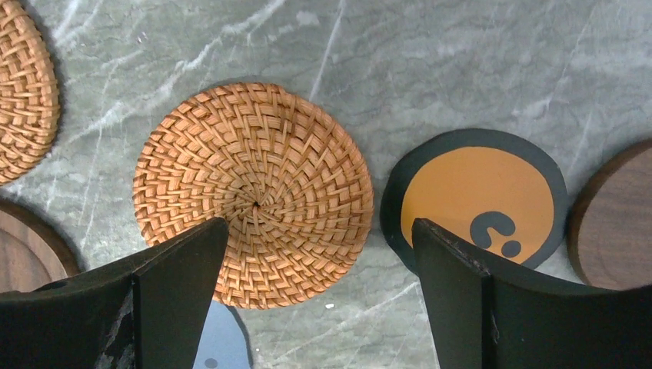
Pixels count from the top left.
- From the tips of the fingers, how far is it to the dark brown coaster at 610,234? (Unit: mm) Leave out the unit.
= 140
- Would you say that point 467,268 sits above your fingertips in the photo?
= no
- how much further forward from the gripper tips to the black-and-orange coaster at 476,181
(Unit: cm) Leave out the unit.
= 1.8
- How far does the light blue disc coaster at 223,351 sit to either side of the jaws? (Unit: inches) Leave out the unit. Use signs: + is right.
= -2.1
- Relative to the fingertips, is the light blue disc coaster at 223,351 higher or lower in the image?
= lower
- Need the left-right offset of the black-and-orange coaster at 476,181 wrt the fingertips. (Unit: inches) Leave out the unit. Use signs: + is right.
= 2.8
